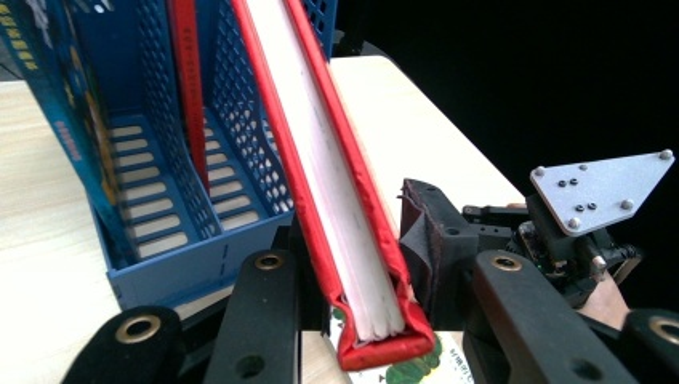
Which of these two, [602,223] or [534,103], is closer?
[602,223]

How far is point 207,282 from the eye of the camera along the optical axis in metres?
0.328

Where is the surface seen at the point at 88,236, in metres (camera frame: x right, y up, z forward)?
(-0.243, -0.043, 0.336)

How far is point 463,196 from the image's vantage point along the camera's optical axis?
21.88 inches

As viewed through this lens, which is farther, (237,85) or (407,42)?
(407,42)

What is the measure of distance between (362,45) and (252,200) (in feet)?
5.357

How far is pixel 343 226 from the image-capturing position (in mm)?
73

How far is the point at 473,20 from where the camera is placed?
134.1cm

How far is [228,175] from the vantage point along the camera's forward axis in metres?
0.433

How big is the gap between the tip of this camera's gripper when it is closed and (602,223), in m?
0.166

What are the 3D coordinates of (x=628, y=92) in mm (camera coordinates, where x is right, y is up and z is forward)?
(804, 278, 957)

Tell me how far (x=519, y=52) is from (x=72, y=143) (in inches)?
53.94

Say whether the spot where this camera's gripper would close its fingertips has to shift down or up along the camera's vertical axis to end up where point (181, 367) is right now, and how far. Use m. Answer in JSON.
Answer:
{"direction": "down", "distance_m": 0.022}

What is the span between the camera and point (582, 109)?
1.067 m

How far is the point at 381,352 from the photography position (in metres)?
0.066

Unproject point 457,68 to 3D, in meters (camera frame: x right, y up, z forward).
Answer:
(0.497, 0.521, 1.454)

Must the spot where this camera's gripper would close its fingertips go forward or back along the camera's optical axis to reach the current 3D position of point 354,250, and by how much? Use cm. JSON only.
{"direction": "back", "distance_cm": 4.2}

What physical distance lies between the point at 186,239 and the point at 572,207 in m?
0.341

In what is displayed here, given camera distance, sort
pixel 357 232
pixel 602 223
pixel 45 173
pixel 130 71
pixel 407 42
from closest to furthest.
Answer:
pixel 357 232
pixel 602 223
pixel 45 173
pixel 130 71
pixel 407 42

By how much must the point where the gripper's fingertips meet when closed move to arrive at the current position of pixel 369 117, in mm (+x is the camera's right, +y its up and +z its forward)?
(43, 137, 491)

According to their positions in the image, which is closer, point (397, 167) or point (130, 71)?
point (130, 71)

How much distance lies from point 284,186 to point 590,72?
1.102 m

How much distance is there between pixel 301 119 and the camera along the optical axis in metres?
0.078

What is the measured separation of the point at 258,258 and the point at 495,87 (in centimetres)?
144.5

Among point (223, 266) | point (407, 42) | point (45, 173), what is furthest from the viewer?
point (407, 42)

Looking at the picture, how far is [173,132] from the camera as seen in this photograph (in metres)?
0.341

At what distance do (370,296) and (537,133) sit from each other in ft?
4.427
